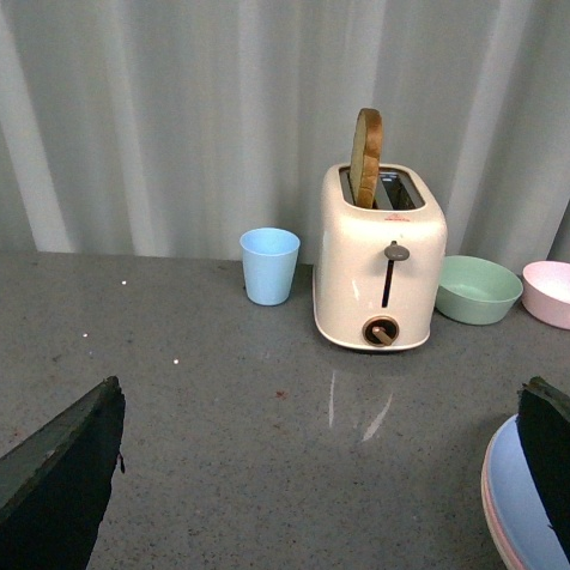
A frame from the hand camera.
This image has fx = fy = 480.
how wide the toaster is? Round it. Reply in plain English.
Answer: About 0.13 m across.
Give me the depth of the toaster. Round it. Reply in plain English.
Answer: It's about 0.48 m away.
